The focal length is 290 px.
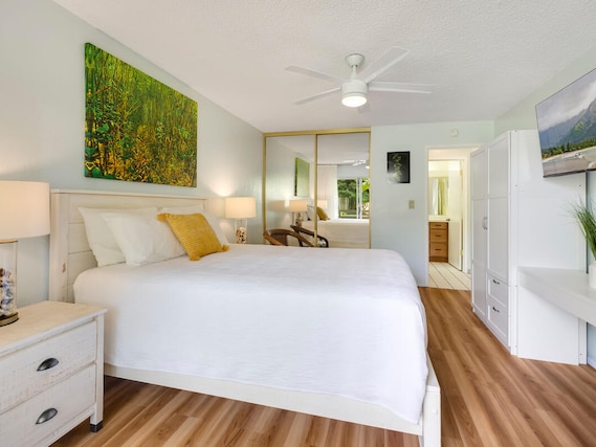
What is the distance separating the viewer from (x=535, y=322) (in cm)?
221

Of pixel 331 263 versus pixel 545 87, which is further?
pixel 545 87

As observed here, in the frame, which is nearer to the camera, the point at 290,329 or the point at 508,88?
the point at 290,329

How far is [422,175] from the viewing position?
4279mm

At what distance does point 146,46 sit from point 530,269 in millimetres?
3449

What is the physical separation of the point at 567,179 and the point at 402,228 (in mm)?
2293

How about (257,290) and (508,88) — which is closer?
(257,290)

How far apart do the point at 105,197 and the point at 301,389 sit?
6.00 feet

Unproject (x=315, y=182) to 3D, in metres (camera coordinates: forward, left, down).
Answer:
(4.78, -0.30, -0.67)

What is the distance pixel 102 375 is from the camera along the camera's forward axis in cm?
151

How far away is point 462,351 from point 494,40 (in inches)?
94.6

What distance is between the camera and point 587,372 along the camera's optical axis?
202cm

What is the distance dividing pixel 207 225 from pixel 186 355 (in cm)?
121

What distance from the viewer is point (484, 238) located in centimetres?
284

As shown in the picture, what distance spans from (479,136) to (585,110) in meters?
2.59

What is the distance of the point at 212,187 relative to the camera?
11.4ft

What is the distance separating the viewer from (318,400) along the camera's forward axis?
138 centimetres

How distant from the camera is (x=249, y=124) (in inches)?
172

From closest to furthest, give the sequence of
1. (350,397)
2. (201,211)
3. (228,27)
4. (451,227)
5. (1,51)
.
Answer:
(350,397) → (1,51) → (228,27) → (201,211) → (451,227)

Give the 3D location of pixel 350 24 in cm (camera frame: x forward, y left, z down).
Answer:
(195, -35, -134)

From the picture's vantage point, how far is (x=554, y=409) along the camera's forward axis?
163cm

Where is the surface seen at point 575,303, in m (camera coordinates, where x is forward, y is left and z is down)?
(1.66, -1.63, 0.47)

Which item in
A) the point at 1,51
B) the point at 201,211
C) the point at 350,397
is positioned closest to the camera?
the point at 350,397
